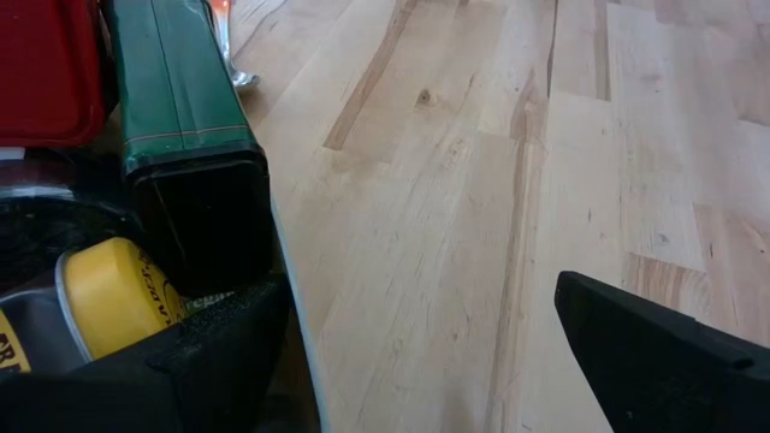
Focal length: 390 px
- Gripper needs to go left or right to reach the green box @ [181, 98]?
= left
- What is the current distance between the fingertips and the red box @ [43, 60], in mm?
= 103
